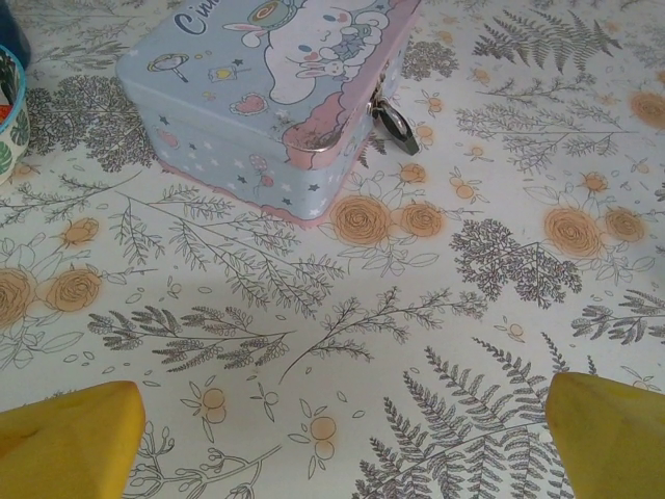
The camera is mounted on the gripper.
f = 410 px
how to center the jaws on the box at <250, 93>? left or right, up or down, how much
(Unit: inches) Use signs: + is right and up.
(-1.9, 2.1)
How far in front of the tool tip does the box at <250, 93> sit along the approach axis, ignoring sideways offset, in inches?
6.3
